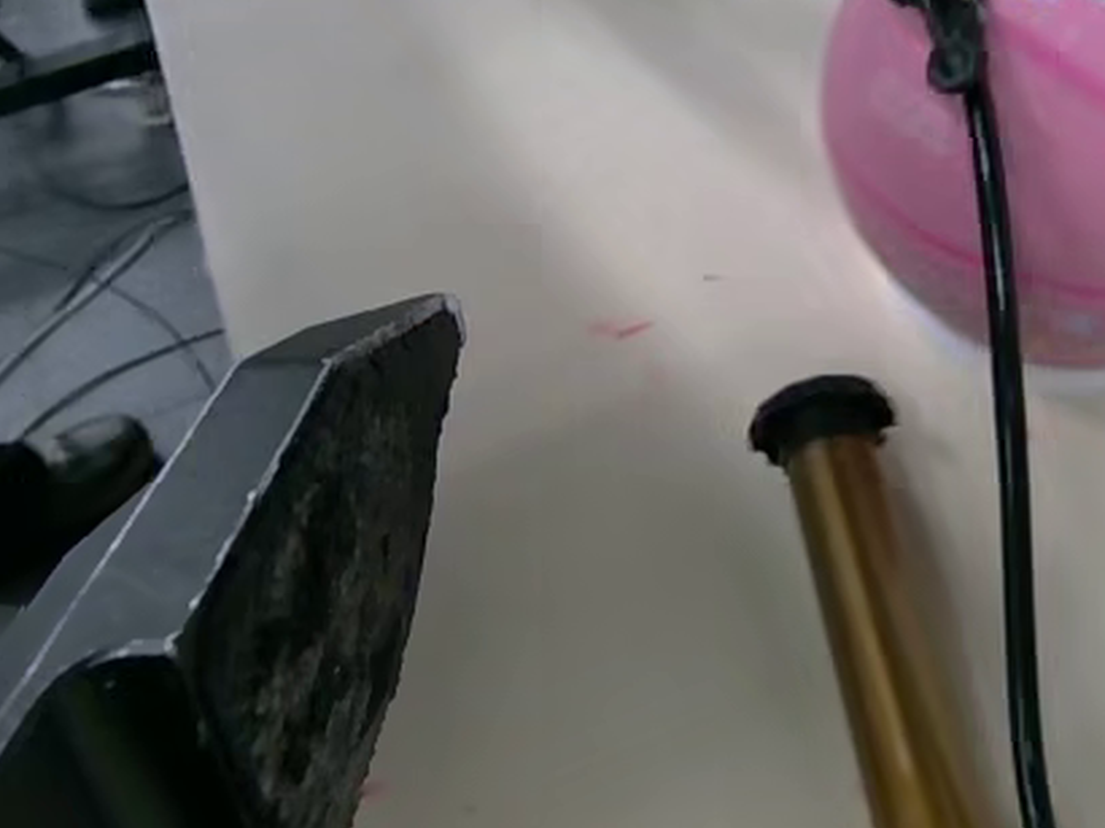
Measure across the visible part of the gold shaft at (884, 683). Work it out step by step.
True size ≈ 2.5 cm
Opposite edges: (844, 694), (938, 669)
Size in the image = √((938 − 844)² + (694 − 669)²) = 97 px
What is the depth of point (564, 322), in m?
0.387
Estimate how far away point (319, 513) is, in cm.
6.8
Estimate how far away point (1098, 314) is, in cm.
30.9
